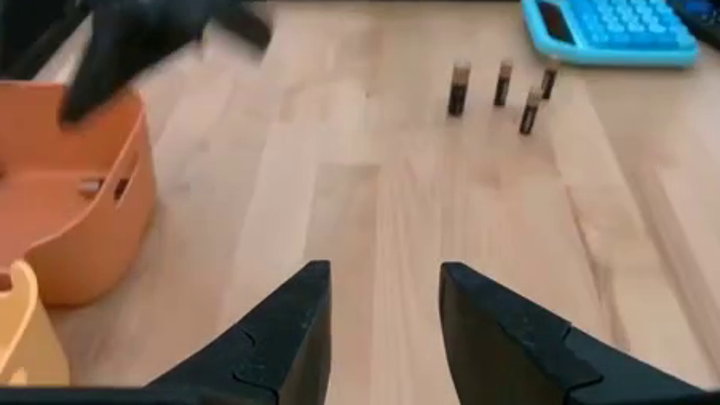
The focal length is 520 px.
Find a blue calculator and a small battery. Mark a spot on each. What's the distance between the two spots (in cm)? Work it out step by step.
Blue calculator: at (593, 29), depth ≈ 49.7 cm
Small battery: at (508, 66), depth ≈ 44.6 cm
Difference in the image plane ≈ 11.0 cm
Depth difference = 49.7 - 44.6 = 5.1 cm
Total distance = √(difference in the image plane² + depth difference²) = √(11.0² + 5.1²) = 12.1 cm
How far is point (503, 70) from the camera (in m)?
0.447
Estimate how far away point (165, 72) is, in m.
0.510
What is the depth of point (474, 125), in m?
0.441
